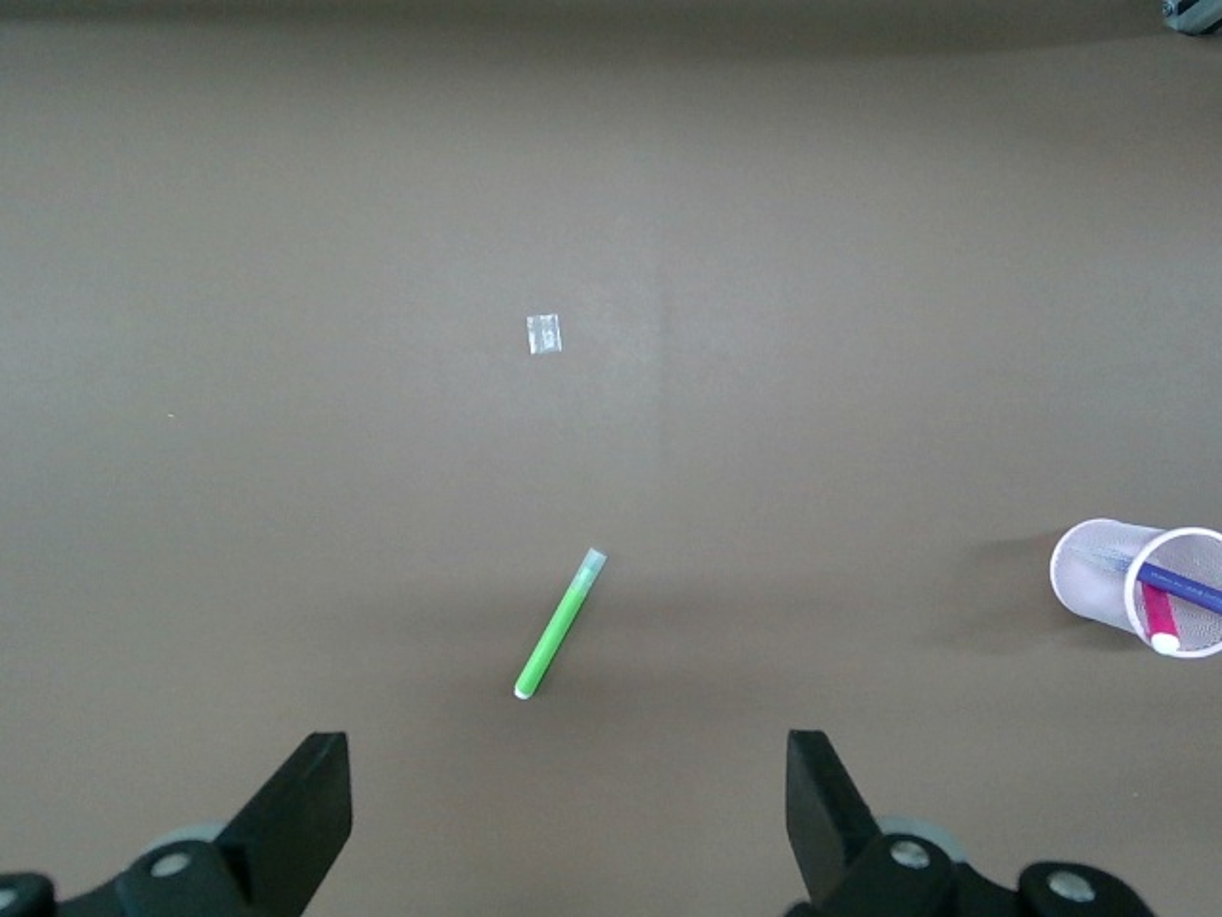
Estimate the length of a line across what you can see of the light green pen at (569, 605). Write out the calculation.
Physical size ≈ 13.3 cm
Opposite edges: (519, 698), (598, 552)
Size in pixels = √((598 - 519)² + (698 - 552)²) = 166 px
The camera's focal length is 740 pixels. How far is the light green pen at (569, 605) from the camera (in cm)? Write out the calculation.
Depth = focal length × physical size / size in pixels = 740 × 13.3 / 166 = 59.3 cm
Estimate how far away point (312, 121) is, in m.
0.575
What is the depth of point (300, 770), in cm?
13.0
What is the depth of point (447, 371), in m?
0.586
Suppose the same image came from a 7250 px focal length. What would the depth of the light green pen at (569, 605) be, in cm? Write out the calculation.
Depth = focal length × physical size / size in pixels = 7250 × 13.3 / 166 = 580.9 cm
